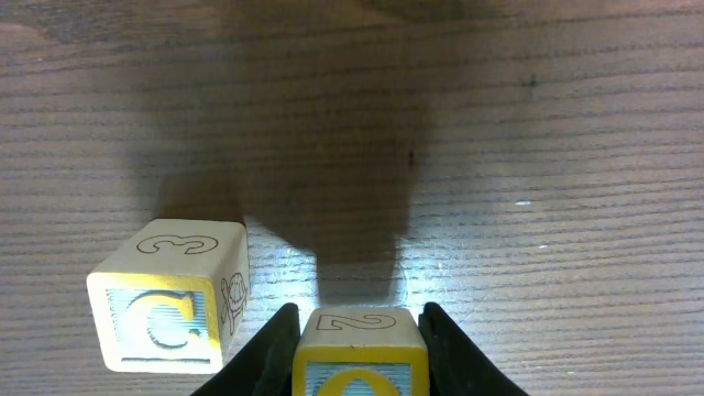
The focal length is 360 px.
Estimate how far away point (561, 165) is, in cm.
10.7
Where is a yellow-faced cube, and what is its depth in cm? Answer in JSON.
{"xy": [360, 358], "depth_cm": 7.3}
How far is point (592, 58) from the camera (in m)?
0.097
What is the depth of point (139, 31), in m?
0.092
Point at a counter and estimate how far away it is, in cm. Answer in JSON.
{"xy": [550, 165], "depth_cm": 10.7}
